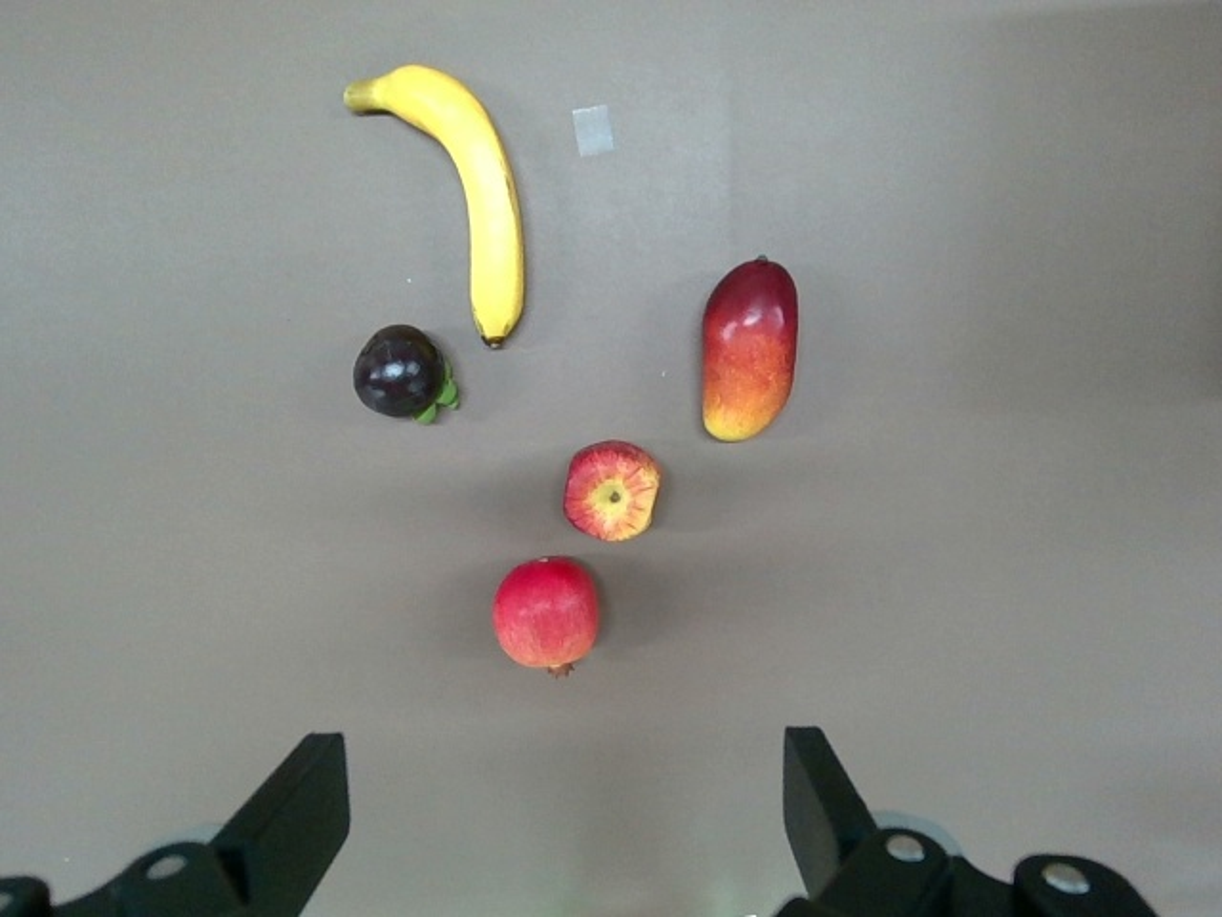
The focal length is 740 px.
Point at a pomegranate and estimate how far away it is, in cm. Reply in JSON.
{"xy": [547, 614], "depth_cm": 51.1}
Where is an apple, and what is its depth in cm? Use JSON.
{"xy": [613, 491], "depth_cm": 49.6}
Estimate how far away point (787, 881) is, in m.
0.633
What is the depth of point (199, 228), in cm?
51.1
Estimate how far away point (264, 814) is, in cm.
11.8
